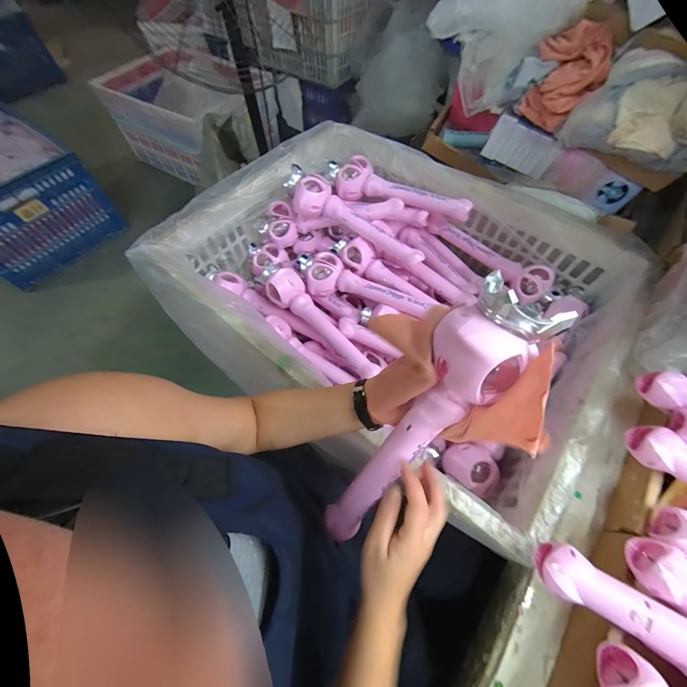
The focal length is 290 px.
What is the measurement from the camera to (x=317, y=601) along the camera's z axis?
0.39 meters

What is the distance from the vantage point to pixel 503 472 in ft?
1.71

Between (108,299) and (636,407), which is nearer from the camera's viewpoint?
(636,407)

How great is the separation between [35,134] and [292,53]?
4.080 ft

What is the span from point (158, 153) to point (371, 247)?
1585mm

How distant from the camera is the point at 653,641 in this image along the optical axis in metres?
0.27

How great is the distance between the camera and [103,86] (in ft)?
4.40

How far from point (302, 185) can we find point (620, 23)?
0.61 metres

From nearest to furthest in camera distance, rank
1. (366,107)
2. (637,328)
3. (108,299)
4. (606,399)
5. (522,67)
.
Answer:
1. (606,399)
2. (637,328)
3. (522,67)
4. (108,299)
5. (366,107)

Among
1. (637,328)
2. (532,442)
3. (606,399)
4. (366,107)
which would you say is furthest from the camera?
(366,107)

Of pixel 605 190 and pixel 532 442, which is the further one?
pixel 605 190

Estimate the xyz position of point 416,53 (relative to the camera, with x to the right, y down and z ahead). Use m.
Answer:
(0.330, -1.310, 1.324)

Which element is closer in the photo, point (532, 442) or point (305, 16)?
point (532, 442)

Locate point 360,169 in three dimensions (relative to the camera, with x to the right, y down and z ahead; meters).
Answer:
(0.042, -0.427, 0.722)

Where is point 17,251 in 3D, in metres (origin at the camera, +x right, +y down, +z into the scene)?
(-1.408, -0.396, 1.268)

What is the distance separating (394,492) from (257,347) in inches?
12.23

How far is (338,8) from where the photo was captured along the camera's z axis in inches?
52.84

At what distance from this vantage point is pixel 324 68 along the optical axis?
1546mm

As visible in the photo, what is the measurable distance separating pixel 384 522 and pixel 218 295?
1.444 ft

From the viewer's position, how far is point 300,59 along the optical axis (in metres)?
1.56

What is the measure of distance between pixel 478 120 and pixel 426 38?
744 millimetres

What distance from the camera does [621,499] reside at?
1.239ft

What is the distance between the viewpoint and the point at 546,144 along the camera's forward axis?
25.03 inches
